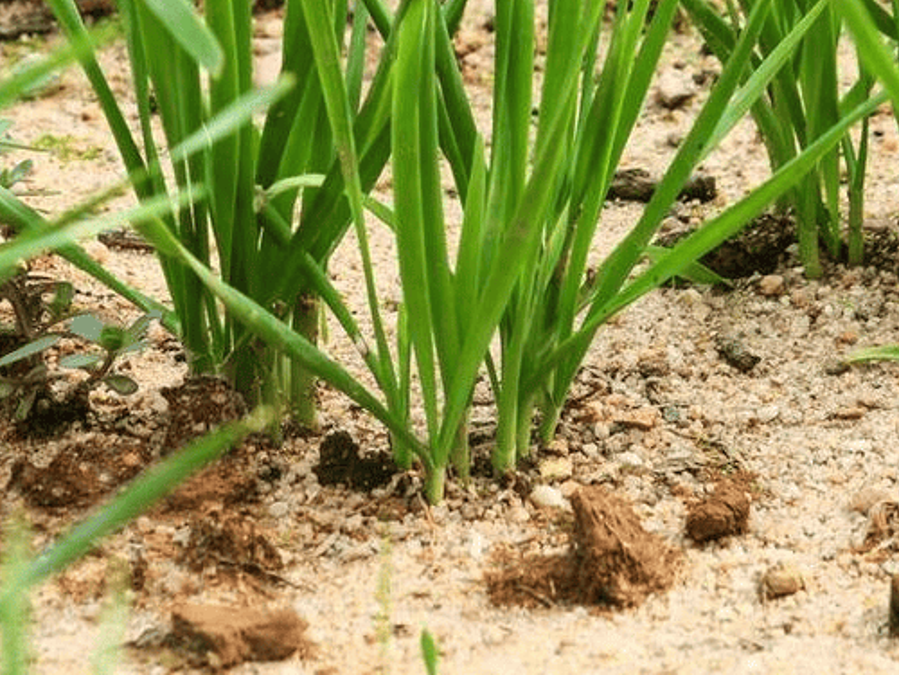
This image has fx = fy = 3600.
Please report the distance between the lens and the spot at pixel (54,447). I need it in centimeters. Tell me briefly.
77.9cm.
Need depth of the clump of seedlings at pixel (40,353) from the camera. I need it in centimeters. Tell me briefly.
It's roughly 79.2cm from the lens.
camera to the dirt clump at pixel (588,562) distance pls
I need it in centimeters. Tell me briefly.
Depth: 72.7cm.
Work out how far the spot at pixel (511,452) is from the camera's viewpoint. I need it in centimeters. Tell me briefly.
Roughly 76.4cm from the viewpoint.
